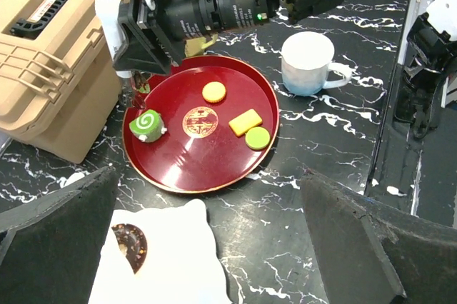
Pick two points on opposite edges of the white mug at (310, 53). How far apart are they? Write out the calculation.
True size ≈ 10.7 cm
Opposite edges: (304, 31), (321, 88)
Apparent size = √((321 − 304)² + (88 − 31)²) = 59 px
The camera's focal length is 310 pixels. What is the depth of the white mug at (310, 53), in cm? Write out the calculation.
Depth = focal length × true size ÷ apparent size = 310 × 10.7 ÷ 59 = 56.2 cm
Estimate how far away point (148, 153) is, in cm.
59.2
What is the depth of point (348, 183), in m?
0.506
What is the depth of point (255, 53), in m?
0.671
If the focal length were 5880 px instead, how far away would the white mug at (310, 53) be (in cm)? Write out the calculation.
Depth = focal length × true size ÷ apparent size = 5880 × 10.7 ÷ 59 = 1066.4 cm
